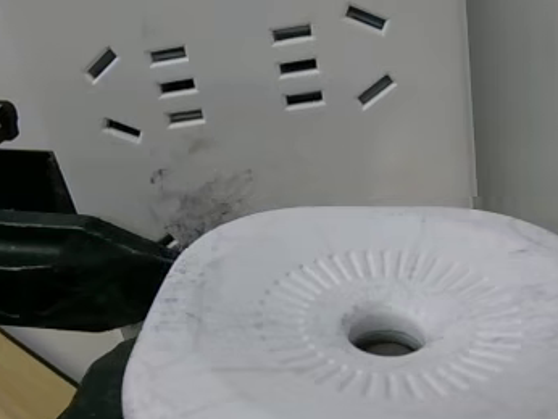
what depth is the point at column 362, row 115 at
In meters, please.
Approx. 0.138 m.

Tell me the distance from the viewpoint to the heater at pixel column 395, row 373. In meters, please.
Approx. 0.064 m.

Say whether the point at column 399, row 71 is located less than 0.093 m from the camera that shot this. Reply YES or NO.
NO.

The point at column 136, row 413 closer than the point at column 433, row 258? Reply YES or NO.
YES.

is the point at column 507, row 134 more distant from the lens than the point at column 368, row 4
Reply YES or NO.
YES.

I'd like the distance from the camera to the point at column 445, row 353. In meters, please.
Approx. 0.067 m.

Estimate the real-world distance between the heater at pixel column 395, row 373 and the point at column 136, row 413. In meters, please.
Approx. 0.026 m.

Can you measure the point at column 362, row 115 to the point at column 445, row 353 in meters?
Approx. 0.079 m.

